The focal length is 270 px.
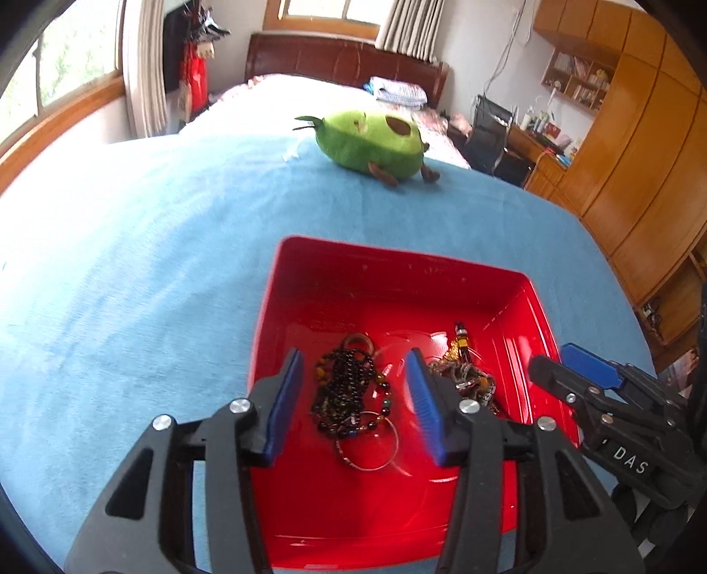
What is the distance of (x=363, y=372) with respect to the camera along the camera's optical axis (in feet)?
0.71

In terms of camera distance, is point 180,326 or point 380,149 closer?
point 180,326

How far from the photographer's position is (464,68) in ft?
5.89

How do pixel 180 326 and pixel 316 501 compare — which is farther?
pixel 180 326

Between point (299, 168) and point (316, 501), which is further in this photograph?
point (299, 168)

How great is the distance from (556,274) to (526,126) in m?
2.55

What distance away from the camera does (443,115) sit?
7.238 feet

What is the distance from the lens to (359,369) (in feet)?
0.70

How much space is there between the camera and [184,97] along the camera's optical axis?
133.1 cm

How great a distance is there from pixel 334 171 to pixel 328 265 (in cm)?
24.1

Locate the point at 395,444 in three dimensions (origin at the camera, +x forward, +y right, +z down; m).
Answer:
(0.189, 0.033, 0.122)

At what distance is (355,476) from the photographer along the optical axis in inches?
6.68

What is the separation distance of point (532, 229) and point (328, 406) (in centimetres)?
50.3

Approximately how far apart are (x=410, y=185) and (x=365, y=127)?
125 mm

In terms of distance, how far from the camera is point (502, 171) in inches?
70.56

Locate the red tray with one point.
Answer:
[283,282]

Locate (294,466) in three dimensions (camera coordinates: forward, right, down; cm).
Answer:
(16.6, -4.4, 12.9)

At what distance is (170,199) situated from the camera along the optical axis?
12.05 inches
